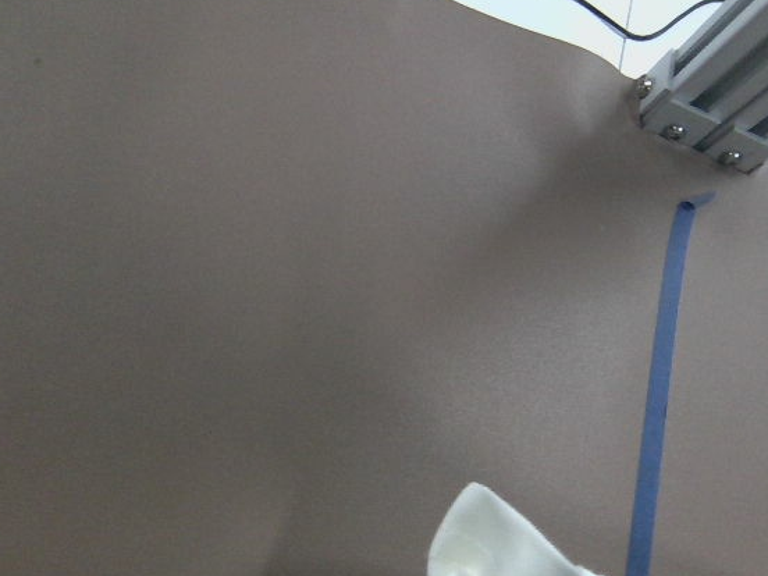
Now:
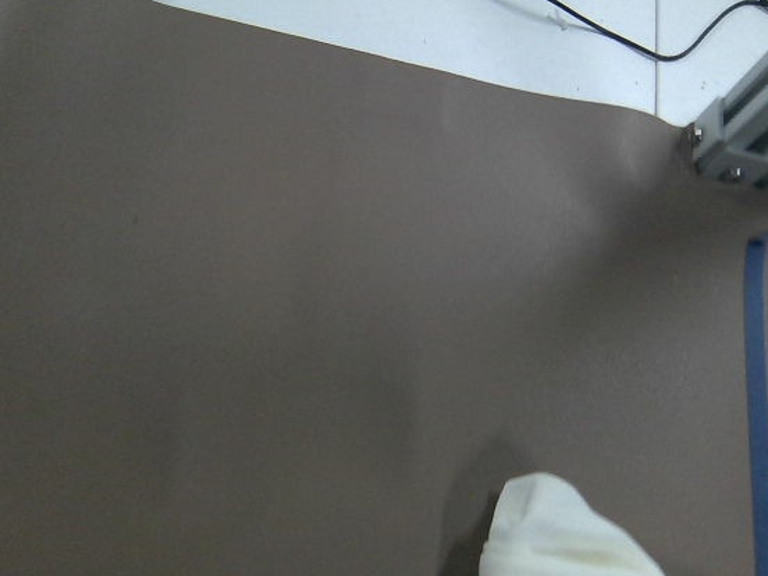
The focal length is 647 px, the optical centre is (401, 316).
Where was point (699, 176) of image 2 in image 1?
[642, 129]
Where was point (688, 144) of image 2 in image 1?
[636, 95]
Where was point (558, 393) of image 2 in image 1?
[460, 317]
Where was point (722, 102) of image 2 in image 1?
[675, 53]
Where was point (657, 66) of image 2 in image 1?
[625, 42]
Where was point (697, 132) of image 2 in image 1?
[647, 83]
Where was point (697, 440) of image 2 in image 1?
[596, 388]
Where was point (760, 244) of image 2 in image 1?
[691, 207]
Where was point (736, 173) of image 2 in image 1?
[678, 130]
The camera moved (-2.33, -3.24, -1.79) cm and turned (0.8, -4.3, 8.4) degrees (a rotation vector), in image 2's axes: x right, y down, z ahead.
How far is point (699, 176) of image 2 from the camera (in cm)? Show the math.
In image 1: (642, 129)
Lens distortion: small
Without the rotation = (642, 129) rotated by (-0.8, 4.3, -8.4) degrees = (667, 96)
Shift in y = 96 - 176 = -80 px
Pixels from centre = 96 - 316 = -220 px
Depth = (focal length × move down - pixels from centre × move ahead) / shift = (647 × (-3.24) - (-220) × (-1.79)) / (-80) = (-2096.28 - 393.8) / (-80) = -2490.08 / (-80) = 31.1 cm
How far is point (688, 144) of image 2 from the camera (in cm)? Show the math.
In image 1: (636, 95)
Lens distortion: small
Without the rotation = (636, 95) rotated by (-0.8, 4.3, -8.4) degrees = (656, 63)
Shift in y = 63 - 144 = -81 px
Pixels from centre = 63 - 316 = -253 px
Depth = (focal length × move down - pixels from centre × move ahead) / shift = (647 × (-3.24) - (-253) × (-1.79)) / (-81) = (-2096.28 - 452.87) / (-81) = -2549.15 / (-81) = 31.5 cm
